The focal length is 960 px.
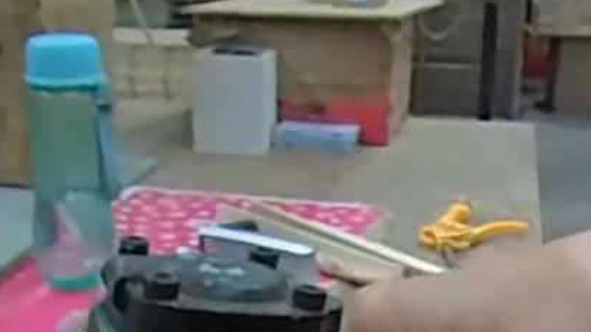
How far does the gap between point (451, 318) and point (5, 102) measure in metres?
1.048

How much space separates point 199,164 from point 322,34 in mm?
270

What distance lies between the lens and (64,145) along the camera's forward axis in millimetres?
888

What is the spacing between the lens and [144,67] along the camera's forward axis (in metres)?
2.592

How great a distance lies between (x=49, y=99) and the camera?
2.853 feet

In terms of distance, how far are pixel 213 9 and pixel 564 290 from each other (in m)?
1.304

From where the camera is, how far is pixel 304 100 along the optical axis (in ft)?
4.984

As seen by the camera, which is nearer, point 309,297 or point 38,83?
point 309,297

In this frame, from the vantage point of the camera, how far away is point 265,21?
146.9 cm

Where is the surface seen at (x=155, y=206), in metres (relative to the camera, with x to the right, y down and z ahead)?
(-0.173, 0.050, 1.186)

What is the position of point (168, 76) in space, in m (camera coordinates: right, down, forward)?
(-0.353, -0.250, 2.688)

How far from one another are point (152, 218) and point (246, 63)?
0.404 m

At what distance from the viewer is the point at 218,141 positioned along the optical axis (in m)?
1.540

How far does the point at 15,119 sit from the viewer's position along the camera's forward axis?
45.79 inches

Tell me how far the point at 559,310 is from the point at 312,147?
1215mm

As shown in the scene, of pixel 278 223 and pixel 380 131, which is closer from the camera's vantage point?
pixel 278 223

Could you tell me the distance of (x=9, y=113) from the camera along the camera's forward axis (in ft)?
3.816

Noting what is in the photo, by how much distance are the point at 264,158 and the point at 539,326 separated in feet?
3.991

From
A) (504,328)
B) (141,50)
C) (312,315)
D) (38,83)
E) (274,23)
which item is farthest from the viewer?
(141,50)

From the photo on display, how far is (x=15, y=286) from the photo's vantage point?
891mm

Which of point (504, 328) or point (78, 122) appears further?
point (78, 122)

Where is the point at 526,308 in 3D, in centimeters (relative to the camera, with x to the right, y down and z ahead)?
(6.1, 3.8, 25.5)

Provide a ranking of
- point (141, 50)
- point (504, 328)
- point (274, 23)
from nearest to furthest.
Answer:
1. point (504, 328)
2. point (274, 23)
3. point (141, 50)
